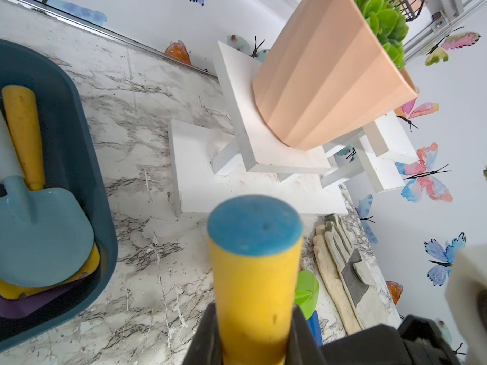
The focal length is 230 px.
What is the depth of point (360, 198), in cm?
77.9
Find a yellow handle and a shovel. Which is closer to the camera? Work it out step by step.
Yellow handle: pixel (17, 95), depth ≈ 23.4 cm
Shovel: pixel (33, 236), depth ≈ 20.2 cm
Comparison: 20.2 < 23.4
Closer to the camera: shovel
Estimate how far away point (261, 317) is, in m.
0.062
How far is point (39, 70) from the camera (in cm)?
23.7
